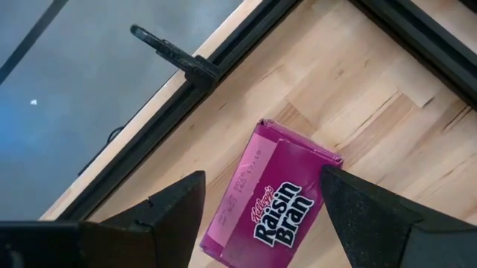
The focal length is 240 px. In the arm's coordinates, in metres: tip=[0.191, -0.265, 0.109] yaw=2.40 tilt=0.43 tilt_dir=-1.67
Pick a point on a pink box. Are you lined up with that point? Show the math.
Pink box: at (272, 195)
Where the gripper would land: (269, 171)
Error right in the image: about 0.001 m
Error up in the image: about -0.011 m
Image right, in the arm's axes = (cos(yaw), sin(yaw)) = (cos(2.40), sin(2.40)) = (-0.737, 0.675)
Image up, in the arm's axes = (-sin(yaw), cos(yaw)) = (-0.675, -0.737)
Move = error right * image right + error up * image up = 0.001 * (-0.737, 0.675) + (-0.011) * (-0.675, -0.737) = (0.007, 0.009) m
Goal = tip + move = (0.191, -0.265) + (0.007, 0.009) = (0.198, -0.256) m
Length of the move = sqrt(0.007^2 + 0.009^2) = 0.011 m
Lined up (within 0.02 m)? 0.011 < 0.02, so yes
